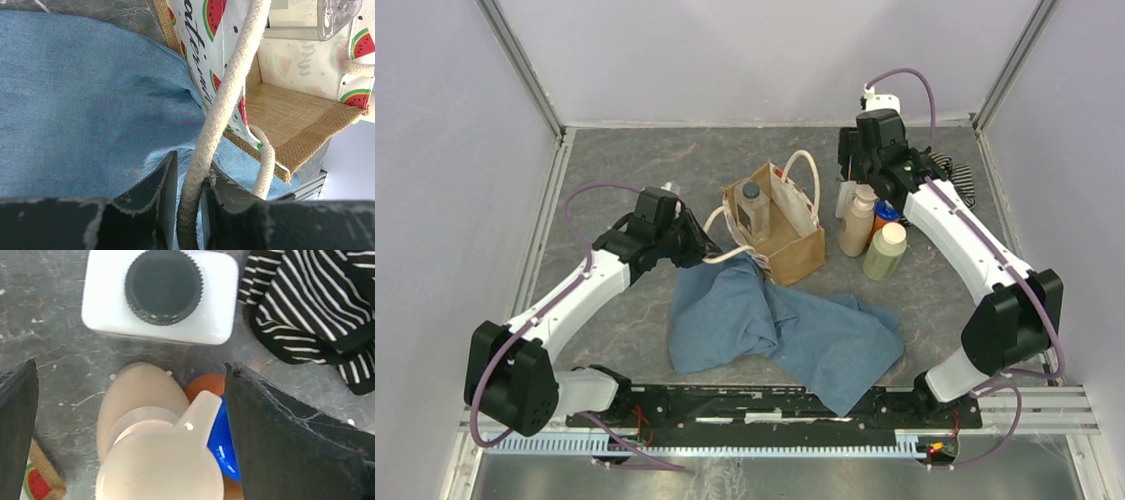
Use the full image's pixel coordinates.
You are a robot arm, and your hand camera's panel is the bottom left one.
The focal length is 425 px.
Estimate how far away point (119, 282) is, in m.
0.204
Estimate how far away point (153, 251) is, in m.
0.194
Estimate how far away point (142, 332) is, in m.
0.202
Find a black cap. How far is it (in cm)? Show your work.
Position in the image: (160, 291)
Endpoints: (125, 286), (202, 286)
Size in the image = 202 − 125 = 77 px
Actual size ≈ 3.5 cm
Depth = focal length × actual size / size in the image = 425 × 3.5 / 77 = 19.3 cm
